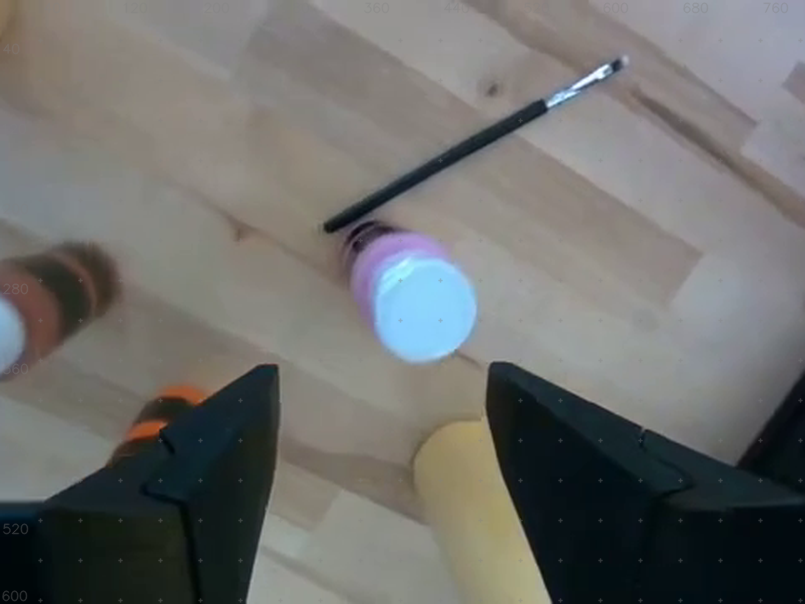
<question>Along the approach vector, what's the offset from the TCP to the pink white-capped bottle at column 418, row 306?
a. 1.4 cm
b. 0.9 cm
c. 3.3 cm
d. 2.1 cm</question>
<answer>c. 3.3 cm</answer>
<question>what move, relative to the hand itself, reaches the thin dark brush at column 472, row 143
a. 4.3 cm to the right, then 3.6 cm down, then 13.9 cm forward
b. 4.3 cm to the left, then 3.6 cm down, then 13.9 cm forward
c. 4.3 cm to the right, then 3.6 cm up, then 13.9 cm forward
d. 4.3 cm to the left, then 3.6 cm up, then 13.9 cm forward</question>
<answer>c. 4.3 cm to the right, then 3.6 cm up, then 13.9 cm forward</answer>
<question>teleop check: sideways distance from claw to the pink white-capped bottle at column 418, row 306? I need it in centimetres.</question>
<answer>0.8 cm to the right.</answer>
